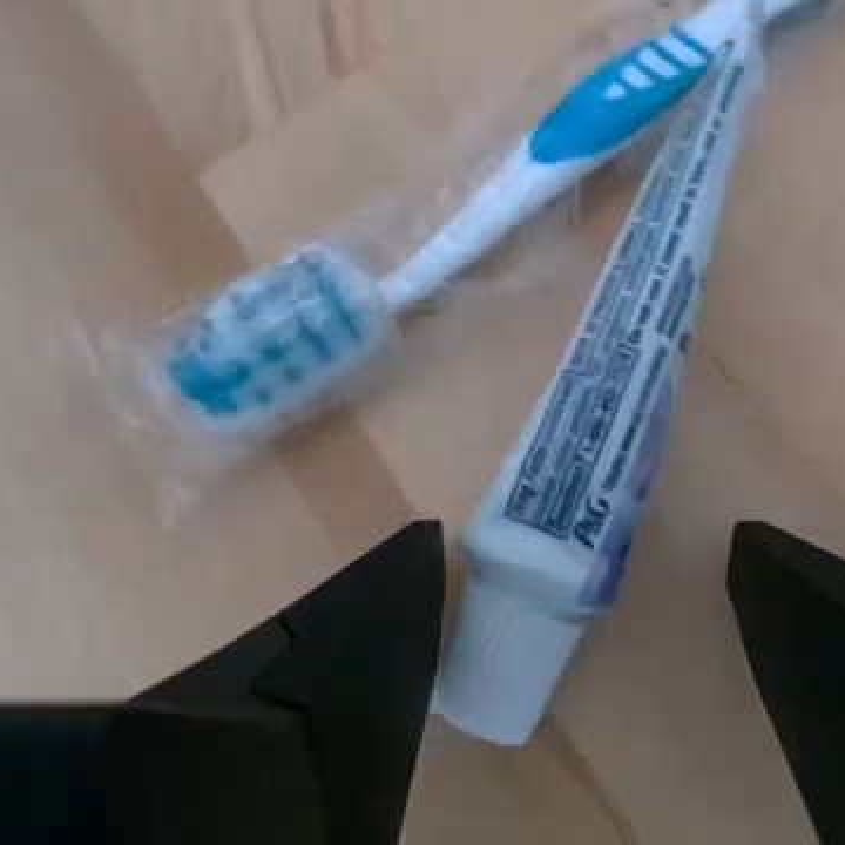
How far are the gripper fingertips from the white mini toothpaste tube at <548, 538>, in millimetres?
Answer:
around 15 mm
